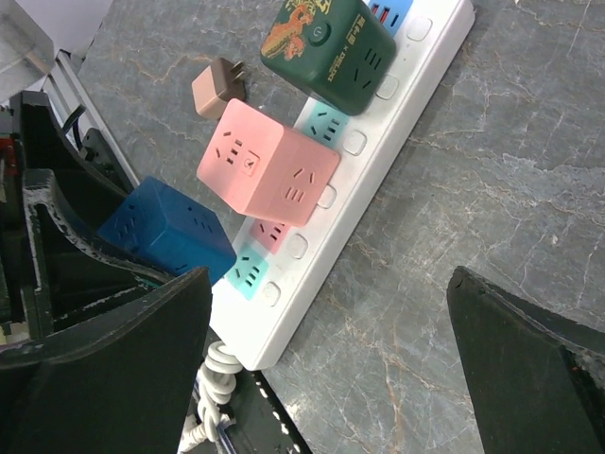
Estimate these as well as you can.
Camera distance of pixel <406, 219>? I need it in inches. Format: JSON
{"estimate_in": 11.0}
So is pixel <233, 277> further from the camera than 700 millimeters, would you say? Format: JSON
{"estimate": false}
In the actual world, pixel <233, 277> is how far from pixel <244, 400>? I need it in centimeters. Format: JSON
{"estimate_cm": 10.8}
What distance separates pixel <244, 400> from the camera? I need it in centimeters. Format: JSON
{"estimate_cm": 34.9}
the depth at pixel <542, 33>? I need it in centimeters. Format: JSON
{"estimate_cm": 23.9}
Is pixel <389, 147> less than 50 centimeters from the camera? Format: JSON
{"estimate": true}
